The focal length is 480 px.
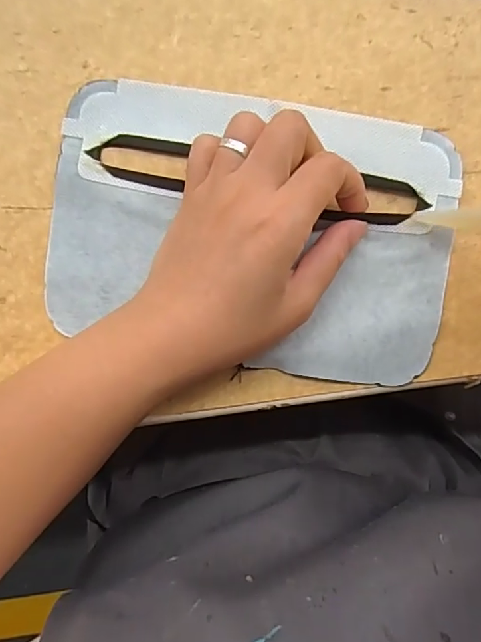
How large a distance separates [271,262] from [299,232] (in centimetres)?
1.7

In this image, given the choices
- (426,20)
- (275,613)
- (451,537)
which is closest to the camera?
(275,613)

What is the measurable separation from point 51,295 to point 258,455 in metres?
0.170

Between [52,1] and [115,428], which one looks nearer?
[115,428]

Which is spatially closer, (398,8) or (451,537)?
(451,537)

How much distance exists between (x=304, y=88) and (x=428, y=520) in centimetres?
21.1

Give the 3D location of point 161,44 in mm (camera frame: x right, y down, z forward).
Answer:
(-39, -136, 238)

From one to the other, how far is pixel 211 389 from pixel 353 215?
11.2 centimetres

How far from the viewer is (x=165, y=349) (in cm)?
20.3

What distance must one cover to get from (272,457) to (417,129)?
21.6 centimetres

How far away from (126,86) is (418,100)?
144 millimetres

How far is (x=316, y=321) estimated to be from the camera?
244 mm

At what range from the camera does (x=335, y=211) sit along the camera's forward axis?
236 mm

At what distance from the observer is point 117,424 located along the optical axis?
0.209 meters

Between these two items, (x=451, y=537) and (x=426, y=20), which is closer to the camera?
(x=451, y=537)

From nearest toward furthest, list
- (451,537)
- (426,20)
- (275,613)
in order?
(275,613) → (451,537) → (426,20)

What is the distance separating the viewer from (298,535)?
21.3 cm

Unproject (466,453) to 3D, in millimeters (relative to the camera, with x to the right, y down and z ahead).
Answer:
(176, 103, 377)

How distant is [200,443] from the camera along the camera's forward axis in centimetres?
33.5

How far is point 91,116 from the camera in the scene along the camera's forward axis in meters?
0.239

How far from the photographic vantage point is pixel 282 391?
248 mm

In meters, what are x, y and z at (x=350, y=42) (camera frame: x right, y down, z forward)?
(0.054, -0.137, 0.238)

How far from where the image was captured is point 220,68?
0.238 meters
